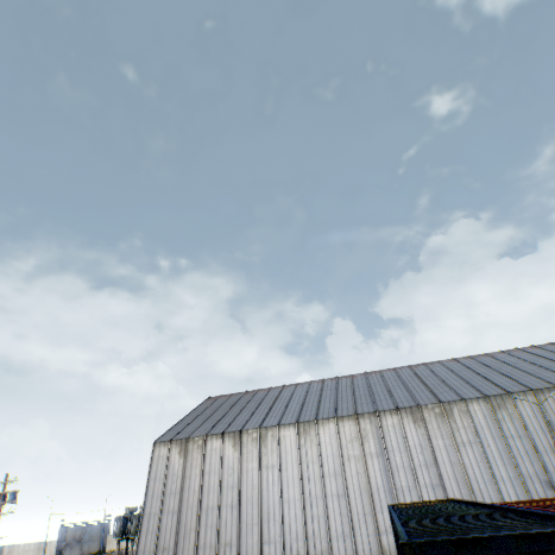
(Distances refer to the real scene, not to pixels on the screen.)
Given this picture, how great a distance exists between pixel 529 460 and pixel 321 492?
1263cm

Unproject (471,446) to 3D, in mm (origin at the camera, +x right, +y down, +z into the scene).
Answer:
(12169, 10803, 23560)

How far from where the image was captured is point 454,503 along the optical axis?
13.1m

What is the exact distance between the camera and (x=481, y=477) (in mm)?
22296

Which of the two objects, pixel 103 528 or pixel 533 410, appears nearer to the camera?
pixel 533 410

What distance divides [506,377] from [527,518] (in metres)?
25.6

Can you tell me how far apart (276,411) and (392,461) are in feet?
34.1

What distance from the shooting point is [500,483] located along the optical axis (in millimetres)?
21869

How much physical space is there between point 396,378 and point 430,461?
11.2m

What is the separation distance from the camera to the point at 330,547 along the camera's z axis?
2169 centimetres

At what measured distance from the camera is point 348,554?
21.2 m

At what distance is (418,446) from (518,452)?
5660 millimetres

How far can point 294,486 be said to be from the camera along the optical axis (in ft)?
80.2

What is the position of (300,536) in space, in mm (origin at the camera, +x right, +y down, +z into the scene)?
(1360, 16119, 22439)

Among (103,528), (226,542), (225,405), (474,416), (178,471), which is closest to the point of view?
(226,542)

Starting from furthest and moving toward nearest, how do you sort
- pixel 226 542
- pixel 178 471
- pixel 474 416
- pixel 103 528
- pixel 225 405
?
1. pixel 103 528
2. pixel 225 405
3. pixel 178 471
4. pixel 474 416
5. pixel 226 542

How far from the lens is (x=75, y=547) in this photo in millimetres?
68455

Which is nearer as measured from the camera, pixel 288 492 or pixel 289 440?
pixel 288 492

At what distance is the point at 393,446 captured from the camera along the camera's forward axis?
24660 millimetres

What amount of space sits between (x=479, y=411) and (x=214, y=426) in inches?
773

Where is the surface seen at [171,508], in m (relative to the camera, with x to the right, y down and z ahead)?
(-7.44, 16.30, 25.41)

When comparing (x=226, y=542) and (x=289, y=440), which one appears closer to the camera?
(x=226, y=542)

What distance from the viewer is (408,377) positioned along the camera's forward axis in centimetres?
3403
